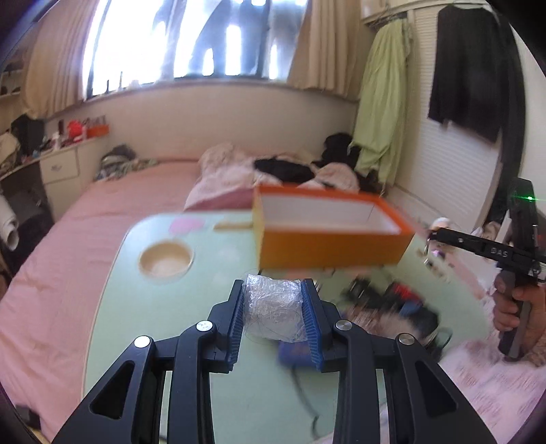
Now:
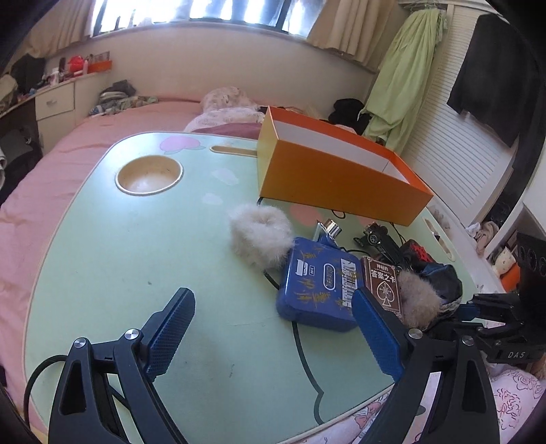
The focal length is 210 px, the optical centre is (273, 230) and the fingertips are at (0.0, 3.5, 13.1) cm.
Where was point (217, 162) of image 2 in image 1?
[220, 242]
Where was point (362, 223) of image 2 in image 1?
[350, 274]
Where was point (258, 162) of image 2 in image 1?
[255, 235]
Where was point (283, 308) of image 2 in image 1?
[282, 359]
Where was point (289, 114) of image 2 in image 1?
[276, 189]
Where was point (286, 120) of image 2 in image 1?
[274, 194]
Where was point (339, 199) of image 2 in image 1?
[328, 259]
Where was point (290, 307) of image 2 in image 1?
[288, 358]
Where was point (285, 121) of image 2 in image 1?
[273, 195]
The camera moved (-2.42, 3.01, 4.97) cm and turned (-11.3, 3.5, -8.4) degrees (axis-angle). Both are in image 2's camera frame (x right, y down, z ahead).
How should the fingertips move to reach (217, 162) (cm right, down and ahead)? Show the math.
Match in image 1: (220, 242)
Lens distortion: too large to triangulate
Depth: about 24.8 cm
Right of the camera: about -7.0 cm
Down from the camera: about -8.6 cm
Offset = (right, down, depth) - fingertips = (-7.0, -8.6, 24.8) - (0.0, 3.5, 13.1) = (-7.0, -12.1, 11.7) cm
Between the fingers? no
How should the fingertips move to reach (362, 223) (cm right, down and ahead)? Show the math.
Match in image 1: (350, 274)
Lens distortion: small
Without the rotation = (350, 274) rotated by (11.3, -3.5, 8.4) degrees = (330, 241)
Shift in x = 330 - 362 = -32 px
Pixels from centre = 330 - 273 = 57 px
Depth = (focal length * move right - pixels from centre * move ahead) / shift = (210 * (-2.42) - 57 * 4.97) / (-32) = (-508.2 - 283.29) / (-32) = -791.49 / (-32) = 24.7 cm
Right of the camera: about 11.3 cm
Down from the camera: about -1.0 cm
Offset = (right, down, depth) - fingertips = (11.3, -1.0, 24.7) - (0.0, 3.5, 13.1) = (11.3, -4.5, 11.6) cm
Between the fingers? no
